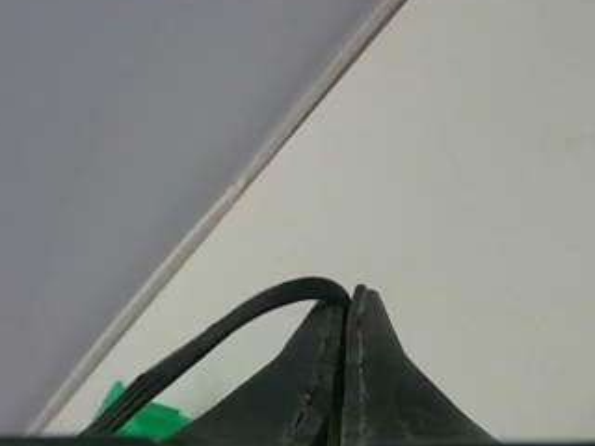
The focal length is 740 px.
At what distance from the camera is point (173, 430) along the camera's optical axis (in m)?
0.620

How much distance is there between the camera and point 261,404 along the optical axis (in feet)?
0.296

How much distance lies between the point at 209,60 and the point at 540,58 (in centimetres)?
33.4

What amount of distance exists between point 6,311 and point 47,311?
4.1 cm

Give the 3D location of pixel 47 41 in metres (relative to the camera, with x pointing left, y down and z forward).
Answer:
(0.217, -0.159, 0.667)

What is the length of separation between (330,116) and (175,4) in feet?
0.558

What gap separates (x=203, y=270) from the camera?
2.448ft

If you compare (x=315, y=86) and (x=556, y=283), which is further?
(x=315, y=86)

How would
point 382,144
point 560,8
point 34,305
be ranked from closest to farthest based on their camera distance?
1. point 560,8
2. point 382,144
3. point 34,305

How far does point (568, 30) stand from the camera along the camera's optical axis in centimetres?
48.4

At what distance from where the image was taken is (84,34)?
26.35 inches

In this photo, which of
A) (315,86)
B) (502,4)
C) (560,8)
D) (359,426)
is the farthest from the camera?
(315,86)

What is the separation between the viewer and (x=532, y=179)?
1.488 feet

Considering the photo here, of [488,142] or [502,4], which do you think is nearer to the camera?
[488,142]

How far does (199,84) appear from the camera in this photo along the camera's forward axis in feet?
2.373

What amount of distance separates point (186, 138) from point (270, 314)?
229 mm

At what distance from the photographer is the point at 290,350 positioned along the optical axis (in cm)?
11.1

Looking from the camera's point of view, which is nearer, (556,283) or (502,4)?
(556,283)

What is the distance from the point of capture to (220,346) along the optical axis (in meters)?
0.657

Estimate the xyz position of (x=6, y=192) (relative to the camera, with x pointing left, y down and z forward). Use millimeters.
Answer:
(280, -30, 744)

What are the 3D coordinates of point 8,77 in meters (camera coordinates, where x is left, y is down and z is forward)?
(0.254, -0.129, 0.677)

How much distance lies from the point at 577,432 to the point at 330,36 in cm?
47.9

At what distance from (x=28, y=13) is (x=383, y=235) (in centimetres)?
36.2
